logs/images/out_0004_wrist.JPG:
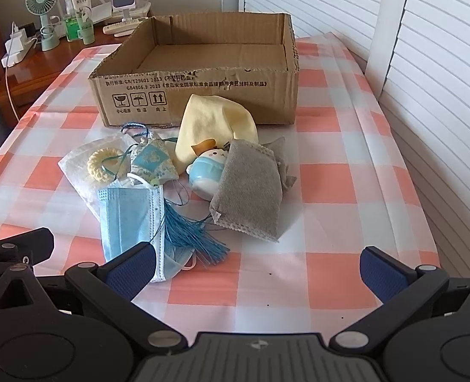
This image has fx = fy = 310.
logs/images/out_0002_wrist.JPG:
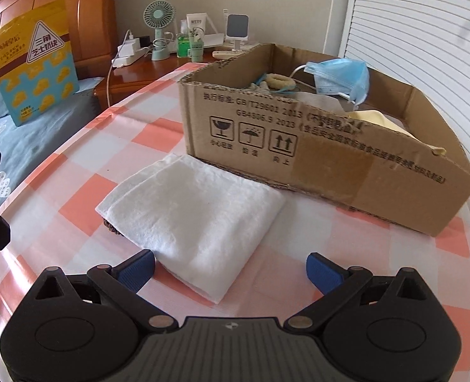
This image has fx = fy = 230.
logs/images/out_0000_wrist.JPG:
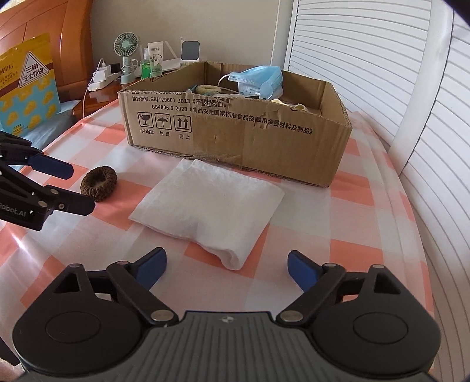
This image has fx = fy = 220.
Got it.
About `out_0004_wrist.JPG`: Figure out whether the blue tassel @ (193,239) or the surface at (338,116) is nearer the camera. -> That's the blue tassel @ (193,239).
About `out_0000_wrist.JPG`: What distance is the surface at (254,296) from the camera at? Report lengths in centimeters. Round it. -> Somewhere near 14 cm.
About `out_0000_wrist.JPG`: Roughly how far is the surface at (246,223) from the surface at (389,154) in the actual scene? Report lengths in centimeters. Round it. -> It comes to 34 cm.
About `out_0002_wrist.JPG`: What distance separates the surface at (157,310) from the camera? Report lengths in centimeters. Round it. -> Its depth is about 6 cm.
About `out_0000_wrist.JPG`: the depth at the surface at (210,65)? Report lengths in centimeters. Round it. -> I'd say 38 cm.
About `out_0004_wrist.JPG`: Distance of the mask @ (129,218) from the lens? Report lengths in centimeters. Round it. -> 26 cm from the camera.
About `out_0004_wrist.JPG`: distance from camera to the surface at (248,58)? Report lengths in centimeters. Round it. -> Close to 49 cm.
